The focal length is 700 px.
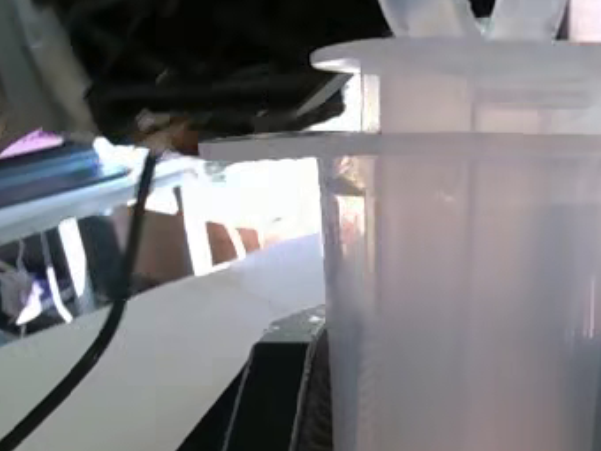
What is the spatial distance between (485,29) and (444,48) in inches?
0.56

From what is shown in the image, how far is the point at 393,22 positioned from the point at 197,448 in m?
0.05

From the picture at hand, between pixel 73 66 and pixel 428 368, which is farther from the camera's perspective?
pixel 73 66

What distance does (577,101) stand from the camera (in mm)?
71

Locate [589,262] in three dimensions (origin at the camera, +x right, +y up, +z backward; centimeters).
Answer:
(3.0, -0.4, -7.1)

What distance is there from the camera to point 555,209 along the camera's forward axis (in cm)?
6.9

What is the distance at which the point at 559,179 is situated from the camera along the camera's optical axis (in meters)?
0.07

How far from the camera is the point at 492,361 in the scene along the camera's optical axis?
72mm

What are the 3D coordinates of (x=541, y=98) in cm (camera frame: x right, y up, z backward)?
(2.5, 1.3, -7.1)

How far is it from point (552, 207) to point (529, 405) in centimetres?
2.2

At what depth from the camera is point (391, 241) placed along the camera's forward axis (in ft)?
0.24

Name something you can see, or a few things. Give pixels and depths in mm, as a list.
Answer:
- syringe (467,407): 73 mm

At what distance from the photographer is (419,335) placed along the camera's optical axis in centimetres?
7.4

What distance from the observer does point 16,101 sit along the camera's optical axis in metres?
0.20

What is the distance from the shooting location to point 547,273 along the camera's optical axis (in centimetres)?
7.0

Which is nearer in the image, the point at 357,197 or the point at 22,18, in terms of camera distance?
the point at 357,197

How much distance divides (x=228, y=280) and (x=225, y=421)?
0.63m
